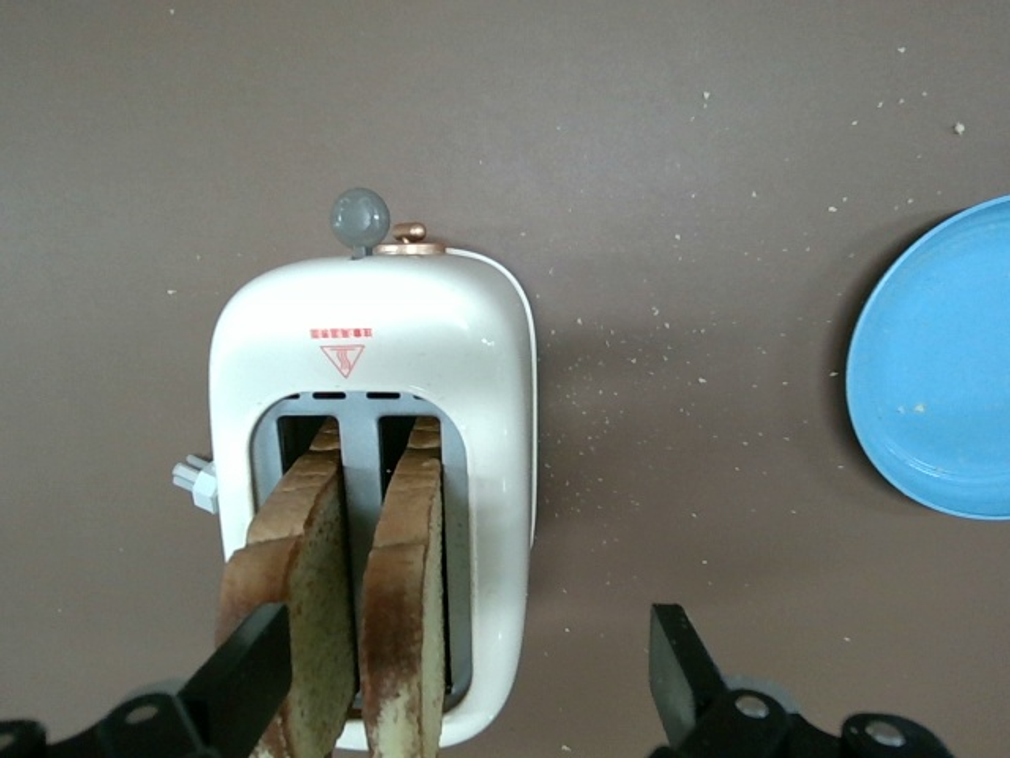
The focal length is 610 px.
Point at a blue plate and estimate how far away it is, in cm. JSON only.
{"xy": [927, 382], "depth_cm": 37.9}
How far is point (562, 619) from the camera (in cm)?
43.5
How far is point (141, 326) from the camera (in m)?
0.400
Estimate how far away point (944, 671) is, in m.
0.430
